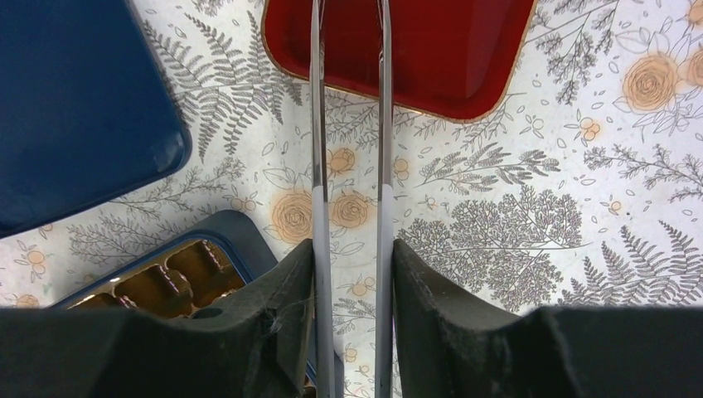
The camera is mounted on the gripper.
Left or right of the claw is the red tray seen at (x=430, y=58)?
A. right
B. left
A
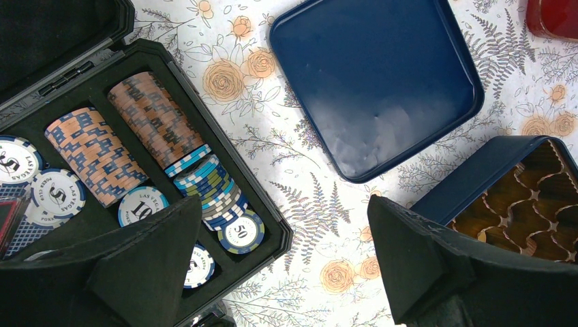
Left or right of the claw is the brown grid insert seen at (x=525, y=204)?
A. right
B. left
A
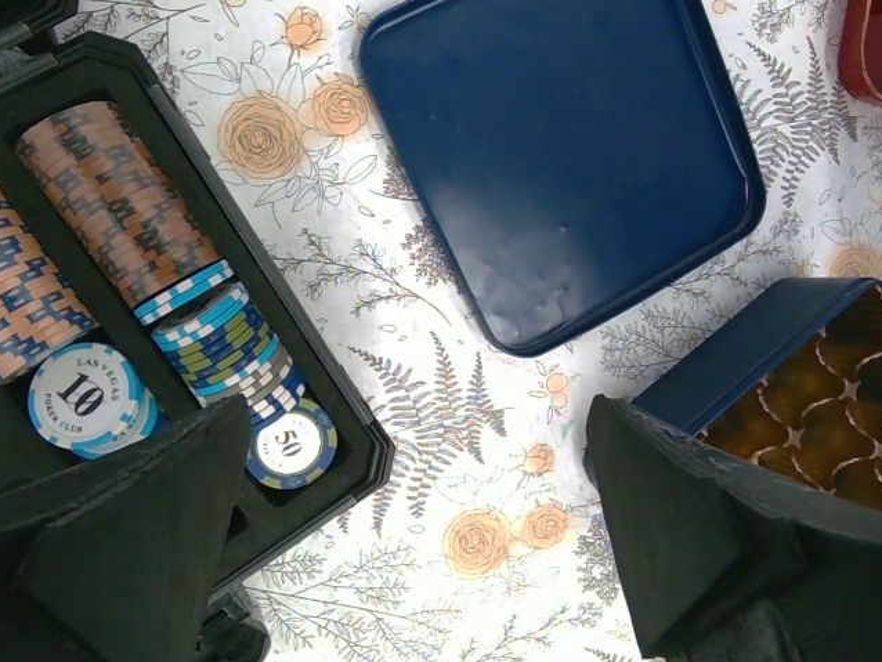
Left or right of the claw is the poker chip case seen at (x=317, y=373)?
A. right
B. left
B
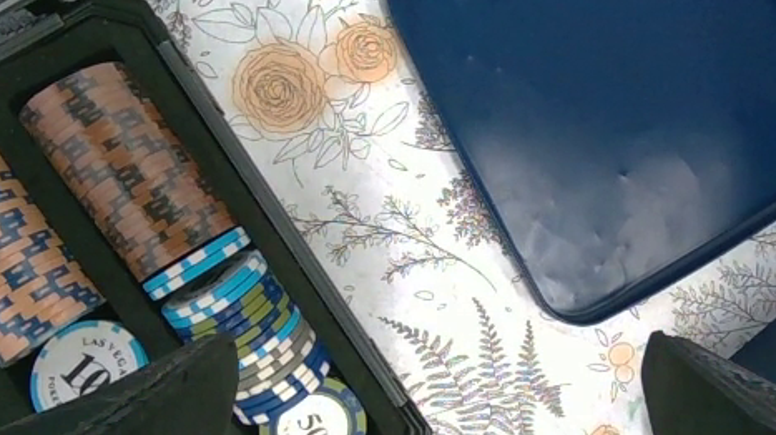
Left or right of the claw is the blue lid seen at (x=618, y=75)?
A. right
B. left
A
